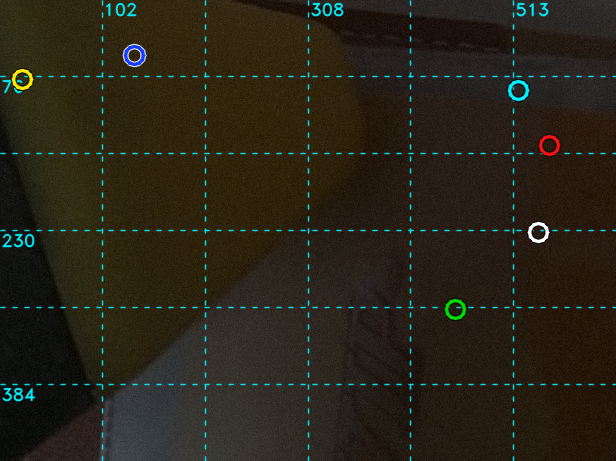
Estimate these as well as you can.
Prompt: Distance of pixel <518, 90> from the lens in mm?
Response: 100 mm.

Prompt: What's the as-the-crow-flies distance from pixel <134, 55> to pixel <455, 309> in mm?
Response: 52 mm.

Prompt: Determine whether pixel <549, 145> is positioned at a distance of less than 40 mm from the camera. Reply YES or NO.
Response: NO.

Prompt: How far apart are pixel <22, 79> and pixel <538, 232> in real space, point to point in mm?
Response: 59 mm.

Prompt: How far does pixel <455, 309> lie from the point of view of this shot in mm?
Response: 104 mm.

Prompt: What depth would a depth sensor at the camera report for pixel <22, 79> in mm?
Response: 64 mm.

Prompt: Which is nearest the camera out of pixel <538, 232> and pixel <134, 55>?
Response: Pixel <134, 55>.

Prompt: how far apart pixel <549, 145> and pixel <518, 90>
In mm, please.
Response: 8 mm.

